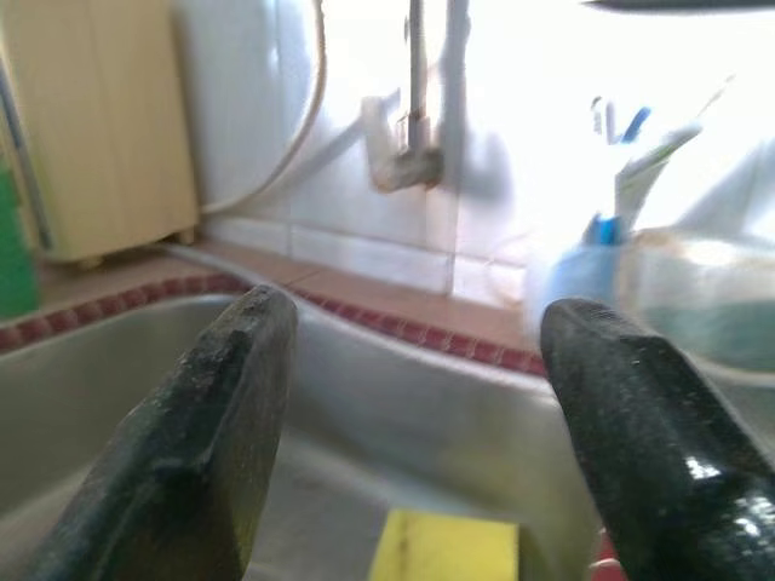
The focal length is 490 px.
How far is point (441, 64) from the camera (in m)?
0.373
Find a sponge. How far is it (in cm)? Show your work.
Position in the image: (442, 551)
Edge pixels: (378, 545), (517, 545)
Size in the image = 517 - 378 = 139 px
Real size ~ 9.6 cm
Depth = focal length * real size / size in the image = 490 * 9.6 / 139 = 33.8 cm
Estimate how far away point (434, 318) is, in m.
0.382
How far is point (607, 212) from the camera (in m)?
0.273
